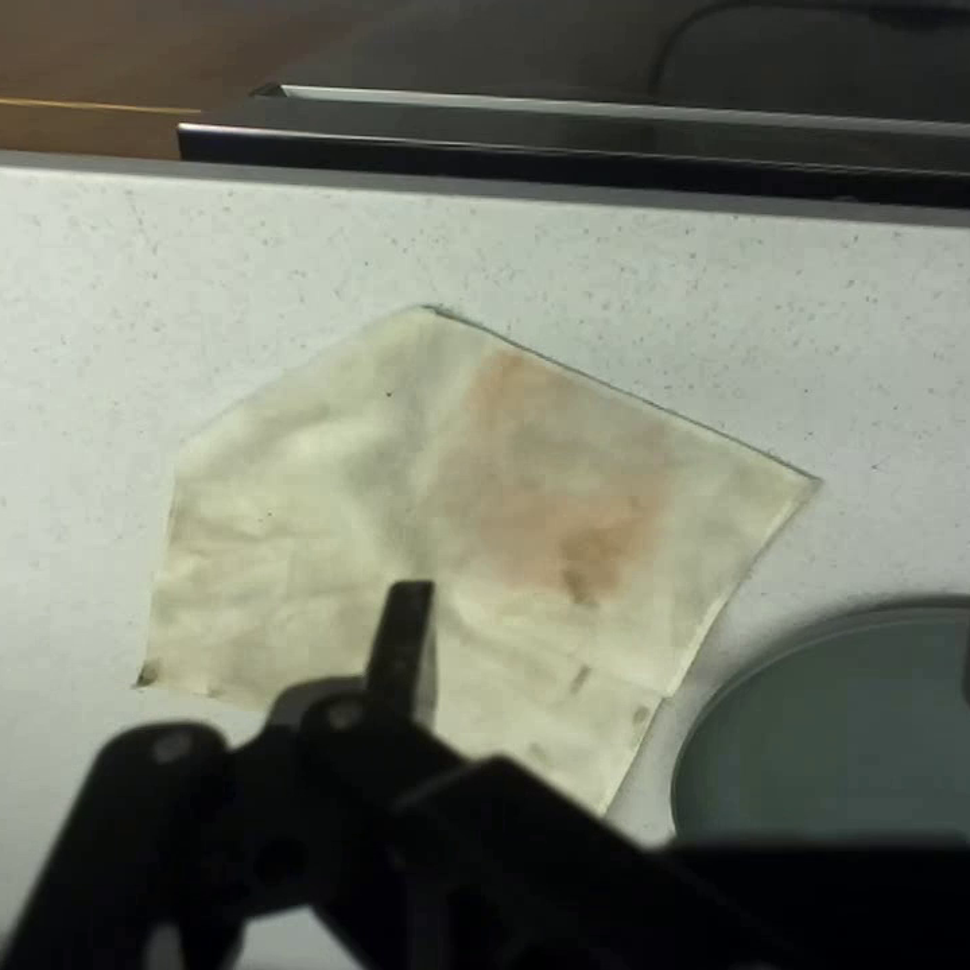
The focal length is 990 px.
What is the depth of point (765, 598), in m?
0.50
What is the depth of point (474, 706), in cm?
57.1
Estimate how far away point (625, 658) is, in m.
0.53
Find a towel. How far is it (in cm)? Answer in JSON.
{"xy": [476, 473], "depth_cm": 48.3}
